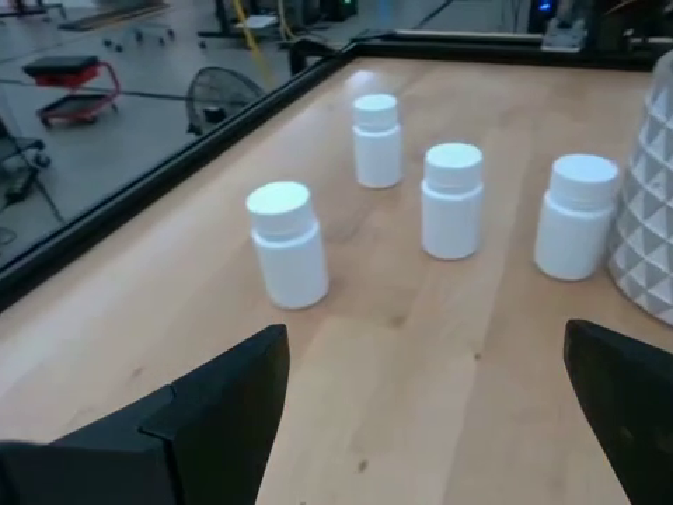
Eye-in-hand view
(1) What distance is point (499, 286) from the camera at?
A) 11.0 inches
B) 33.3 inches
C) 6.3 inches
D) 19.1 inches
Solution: A
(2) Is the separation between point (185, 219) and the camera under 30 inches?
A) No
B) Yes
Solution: B
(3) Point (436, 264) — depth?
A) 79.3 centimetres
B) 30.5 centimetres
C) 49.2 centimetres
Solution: B
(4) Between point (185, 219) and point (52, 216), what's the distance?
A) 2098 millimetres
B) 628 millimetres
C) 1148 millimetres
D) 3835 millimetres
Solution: A
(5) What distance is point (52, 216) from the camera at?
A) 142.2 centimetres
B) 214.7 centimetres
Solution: B
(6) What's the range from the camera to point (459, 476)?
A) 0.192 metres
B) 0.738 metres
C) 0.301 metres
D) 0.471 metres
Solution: A
